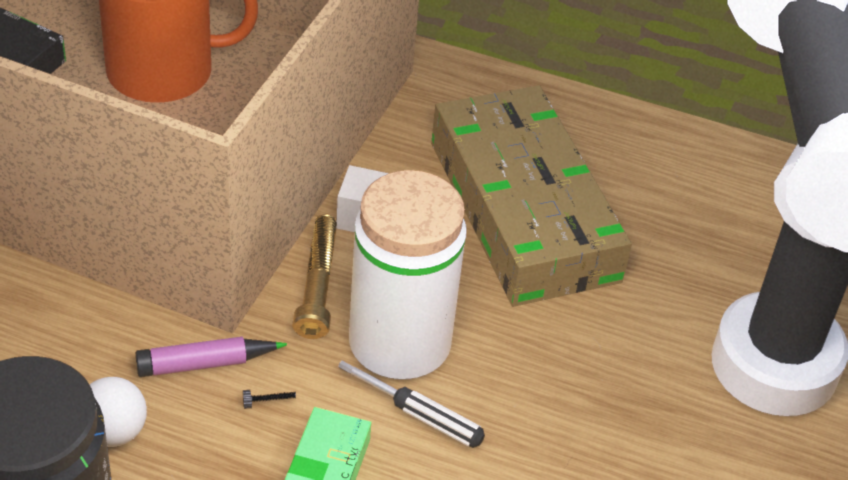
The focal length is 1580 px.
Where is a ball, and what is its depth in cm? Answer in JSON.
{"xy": [120, 409], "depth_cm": 95.2}
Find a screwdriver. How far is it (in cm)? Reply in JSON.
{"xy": [425, 410], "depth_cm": 99.9}
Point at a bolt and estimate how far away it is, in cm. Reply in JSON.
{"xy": [317, 282], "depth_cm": 105.8}
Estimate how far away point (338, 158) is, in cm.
113.7
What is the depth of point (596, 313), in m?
1.084
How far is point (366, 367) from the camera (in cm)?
102.9
